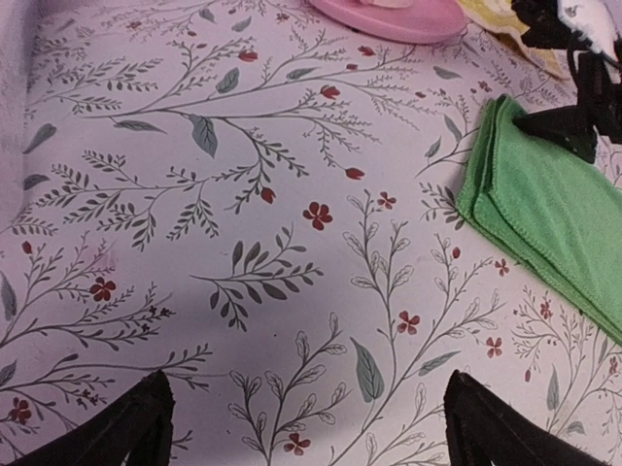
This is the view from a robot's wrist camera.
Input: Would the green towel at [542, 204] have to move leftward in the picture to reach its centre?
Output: yes
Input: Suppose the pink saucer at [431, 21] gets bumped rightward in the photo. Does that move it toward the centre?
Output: no
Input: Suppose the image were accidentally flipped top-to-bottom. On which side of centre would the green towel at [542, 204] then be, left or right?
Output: right
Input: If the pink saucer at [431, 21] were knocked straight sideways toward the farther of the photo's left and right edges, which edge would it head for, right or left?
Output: left
